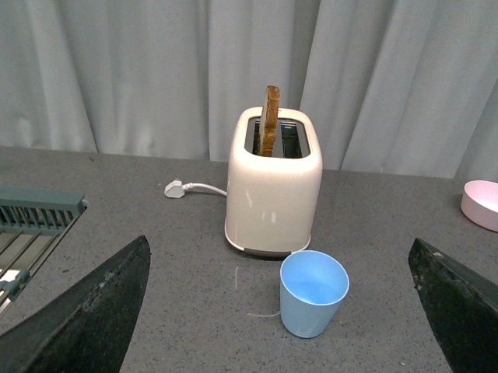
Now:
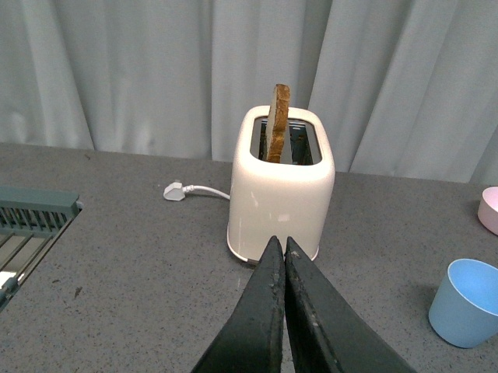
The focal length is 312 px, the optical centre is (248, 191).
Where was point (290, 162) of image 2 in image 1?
[281, 156]
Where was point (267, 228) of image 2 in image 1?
[261, 218]
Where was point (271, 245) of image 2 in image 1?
on the gripper
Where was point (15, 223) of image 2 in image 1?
[23, 222]
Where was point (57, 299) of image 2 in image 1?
[68, 287]
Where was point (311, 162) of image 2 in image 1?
[301, 155]
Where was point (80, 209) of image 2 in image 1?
[86, 207]
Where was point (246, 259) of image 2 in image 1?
[242, 249]
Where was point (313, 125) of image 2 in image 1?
[303, 124]
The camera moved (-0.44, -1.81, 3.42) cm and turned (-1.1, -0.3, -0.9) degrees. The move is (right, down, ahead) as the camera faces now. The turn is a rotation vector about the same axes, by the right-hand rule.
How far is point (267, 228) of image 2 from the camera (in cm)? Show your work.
Match in image 1: (261, 218)
Lens distortion: small
Without the rotation = (261, 218) rotated by (1.1, 0.3, 0.9) degrees = (262, 212)
Parallax in y = 212 - 228 = -16 px
Pixels from centre = 212 - 191 = 21 px
Depth = (focal length * move down - pixels from centre * move ahead) / parallax = (312 * (-1.81) - 21 * 3.42) / (-16) = (-564.72 - 71.82) / (-16) = -636.54 / (-16) = 39.8 cm
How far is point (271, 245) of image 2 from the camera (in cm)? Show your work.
Match in image 1: it moves with the camera, so can't triangulate
Depth by eye: about 9.3 cm
